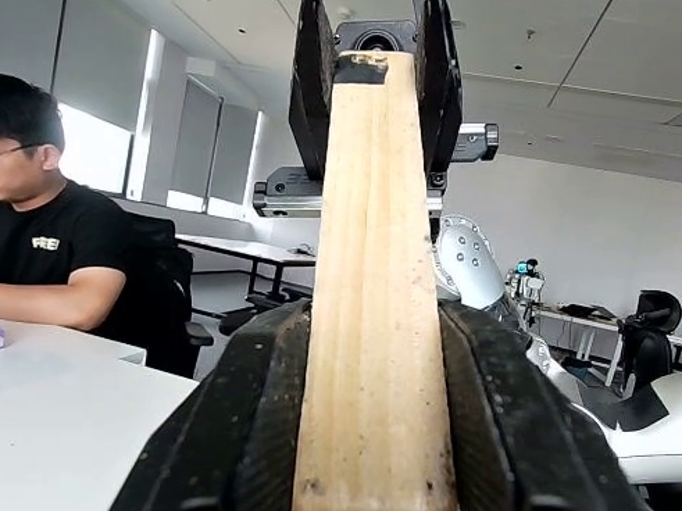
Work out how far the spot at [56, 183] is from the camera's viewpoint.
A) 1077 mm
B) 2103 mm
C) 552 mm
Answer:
A) 1077 mm
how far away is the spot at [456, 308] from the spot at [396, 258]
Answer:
18 mm
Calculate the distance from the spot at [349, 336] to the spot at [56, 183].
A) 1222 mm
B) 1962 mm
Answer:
A) 1222 mm
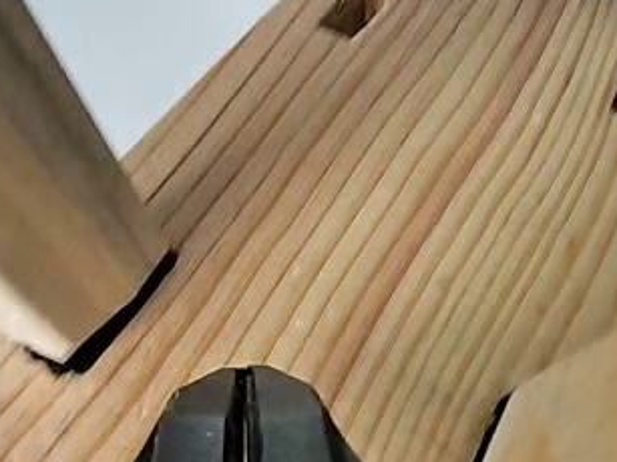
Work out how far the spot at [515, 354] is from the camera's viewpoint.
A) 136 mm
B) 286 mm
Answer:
A) 136 mm
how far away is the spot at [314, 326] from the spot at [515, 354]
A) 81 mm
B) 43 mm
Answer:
B) 43 mm
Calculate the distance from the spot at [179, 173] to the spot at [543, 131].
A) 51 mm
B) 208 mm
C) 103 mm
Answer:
C) 103 mm
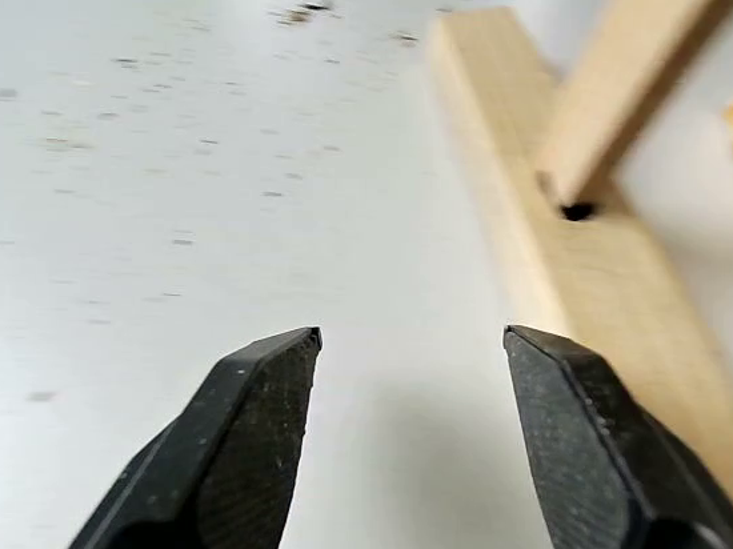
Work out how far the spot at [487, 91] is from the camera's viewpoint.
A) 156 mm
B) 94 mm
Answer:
A) 156 mm
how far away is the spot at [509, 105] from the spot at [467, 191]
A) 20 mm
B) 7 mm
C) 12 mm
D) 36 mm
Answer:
D) 36 mm
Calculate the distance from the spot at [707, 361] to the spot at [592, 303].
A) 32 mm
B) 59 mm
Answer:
A) 32 mm
